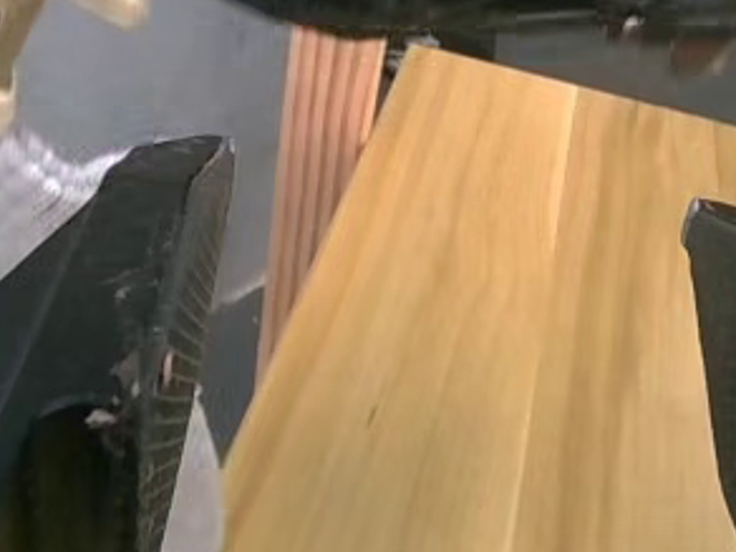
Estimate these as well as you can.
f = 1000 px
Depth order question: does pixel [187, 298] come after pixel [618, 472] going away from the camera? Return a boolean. false
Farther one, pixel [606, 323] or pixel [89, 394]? pixel [606, 323]
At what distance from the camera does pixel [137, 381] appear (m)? 0.065
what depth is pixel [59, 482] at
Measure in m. 0.065
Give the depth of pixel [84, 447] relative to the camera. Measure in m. 0.065
